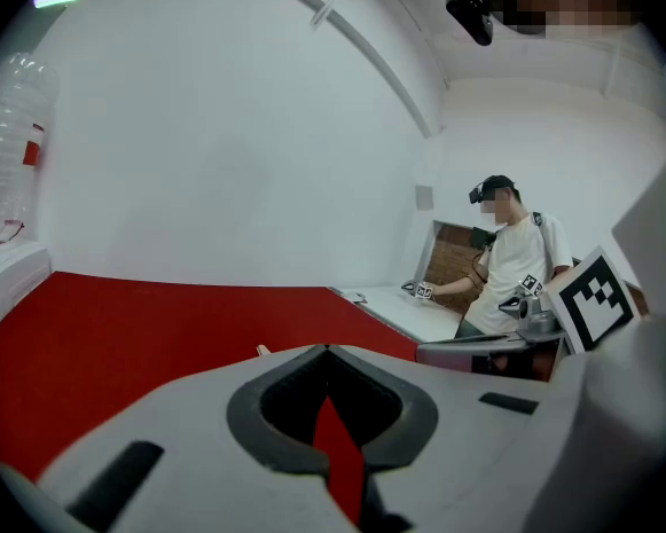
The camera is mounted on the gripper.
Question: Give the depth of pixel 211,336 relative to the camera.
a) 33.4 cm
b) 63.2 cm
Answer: a) 33.4 cm

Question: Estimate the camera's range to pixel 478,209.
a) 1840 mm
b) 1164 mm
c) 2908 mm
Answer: b) 1164 mm

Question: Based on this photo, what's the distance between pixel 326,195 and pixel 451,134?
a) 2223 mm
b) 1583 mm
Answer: b) 1583 mm

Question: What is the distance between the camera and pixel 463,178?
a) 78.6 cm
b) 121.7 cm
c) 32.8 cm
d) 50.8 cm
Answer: b) 121.7 cm

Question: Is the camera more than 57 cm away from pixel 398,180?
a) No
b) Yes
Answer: b) Yes

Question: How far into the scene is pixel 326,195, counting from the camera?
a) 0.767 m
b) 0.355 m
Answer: a) 0.767 m

